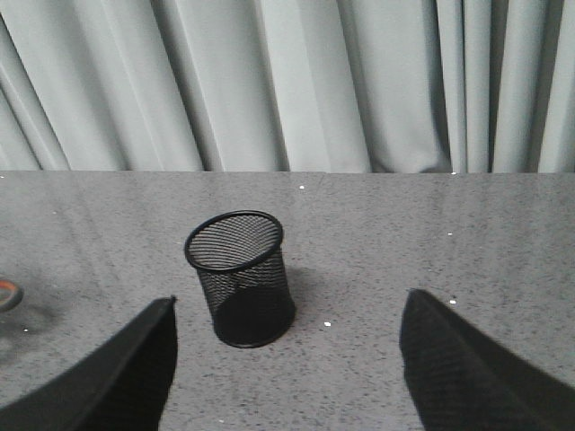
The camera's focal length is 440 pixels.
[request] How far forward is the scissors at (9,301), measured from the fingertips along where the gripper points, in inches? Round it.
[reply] 12 in
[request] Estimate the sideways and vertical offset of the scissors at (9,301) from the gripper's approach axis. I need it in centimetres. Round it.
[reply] left by 28 cm, down by 18 cm
